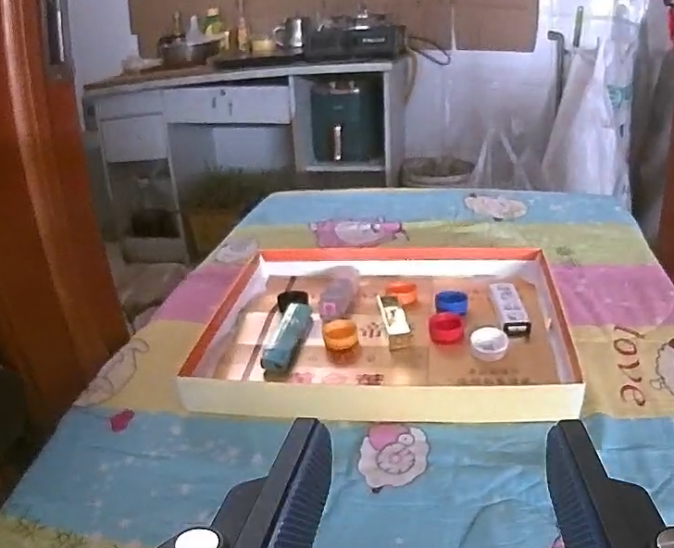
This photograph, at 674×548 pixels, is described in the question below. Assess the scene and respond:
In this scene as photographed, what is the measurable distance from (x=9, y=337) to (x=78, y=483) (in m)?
0.13

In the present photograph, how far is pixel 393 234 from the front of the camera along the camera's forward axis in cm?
70.4

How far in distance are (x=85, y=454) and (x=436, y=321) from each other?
1.013 feet

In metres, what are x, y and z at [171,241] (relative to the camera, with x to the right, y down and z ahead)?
(-0.678, -0.133, 2.267)

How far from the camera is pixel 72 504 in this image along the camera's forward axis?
0.34 metres

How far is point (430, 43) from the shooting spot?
2133mm

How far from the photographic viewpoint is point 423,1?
6.875 feet

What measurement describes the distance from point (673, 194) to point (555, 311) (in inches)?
33.51

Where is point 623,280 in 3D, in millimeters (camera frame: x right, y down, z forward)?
(300, 7, 548)

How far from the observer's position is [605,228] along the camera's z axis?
676mm

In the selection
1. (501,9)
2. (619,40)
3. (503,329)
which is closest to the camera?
(503,329)

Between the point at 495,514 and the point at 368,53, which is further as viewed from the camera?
the point at 368,53

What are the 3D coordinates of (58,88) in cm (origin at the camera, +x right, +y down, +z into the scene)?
(-23.7, -15.1, 41.9)

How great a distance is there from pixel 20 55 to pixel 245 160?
1.96 metres

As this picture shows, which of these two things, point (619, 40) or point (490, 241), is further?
point (619, 40)

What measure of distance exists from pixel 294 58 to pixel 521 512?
5.771 feet

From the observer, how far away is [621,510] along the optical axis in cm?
7.8

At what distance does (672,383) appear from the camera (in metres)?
0.39

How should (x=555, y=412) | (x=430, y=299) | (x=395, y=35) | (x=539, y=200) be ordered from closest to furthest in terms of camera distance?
1. (x=555, y=412)
2. (x=430, y=299)
3. (x=539, y=200)
4. (x=395, y=35)

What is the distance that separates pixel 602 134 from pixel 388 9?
3.646 ft

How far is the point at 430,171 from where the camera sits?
215.4 cm

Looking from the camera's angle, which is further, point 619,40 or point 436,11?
point 436,11

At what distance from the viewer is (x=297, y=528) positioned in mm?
95
